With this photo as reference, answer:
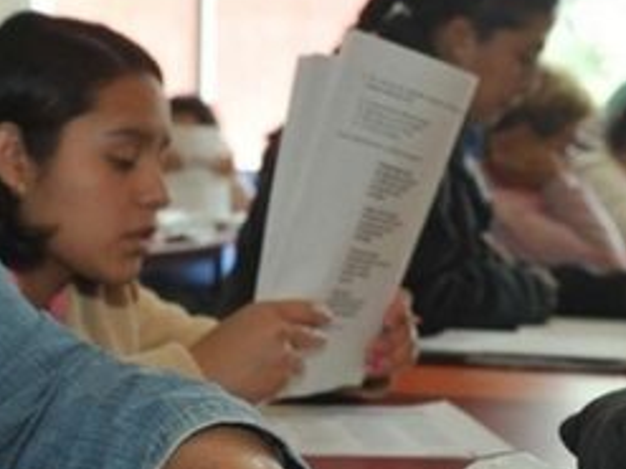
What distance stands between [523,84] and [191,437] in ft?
4.91

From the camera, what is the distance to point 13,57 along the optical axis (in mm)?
1616

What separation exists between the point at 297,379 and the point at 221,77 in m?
5.82

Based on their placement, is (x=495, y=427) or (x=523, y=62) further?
(x=523, y=62)

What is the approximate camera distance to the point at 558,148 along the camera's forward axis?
3377 mm

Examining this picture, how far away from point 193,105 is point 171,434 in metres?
4.19

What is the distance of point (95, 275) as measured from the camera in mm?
1636

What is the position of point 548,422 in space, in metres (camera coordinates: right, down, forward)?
(0.23, 0.18, 1.41)

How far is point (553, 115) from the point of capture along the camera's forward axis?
132 inches

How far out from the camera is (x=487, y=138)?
3.31 metres

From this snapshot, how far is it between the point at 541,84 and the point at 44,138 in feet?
6.18

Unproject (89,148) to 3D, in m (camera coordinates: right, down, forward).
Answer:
(-0.24, -0.09, 1.59)

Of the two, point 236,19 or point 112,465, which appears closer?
point 112,465

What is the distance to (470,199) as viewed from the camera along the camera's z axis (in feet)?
7.56

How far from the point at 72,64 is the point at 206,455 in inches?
30.3

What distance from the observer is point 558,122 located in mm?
3362

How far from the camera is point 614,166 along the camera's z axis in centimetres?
378

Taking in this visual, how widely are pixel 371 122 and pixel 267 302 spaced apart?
204 mm

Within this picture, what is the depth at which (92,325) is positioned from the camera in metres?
1.72

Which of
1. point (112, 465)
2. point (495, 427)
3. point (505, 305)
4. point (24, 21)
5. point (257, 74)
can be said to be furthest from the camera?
point (257, 74)

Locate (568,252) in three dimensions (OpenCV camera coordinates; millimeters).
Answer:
(554, 38, 3165)

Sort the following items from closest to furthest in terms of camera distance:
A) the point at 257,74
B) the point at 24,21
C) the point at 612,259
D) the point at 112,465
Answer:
the point at 112,465
the point at 24,21
the point at 612,259
the point at 257,74
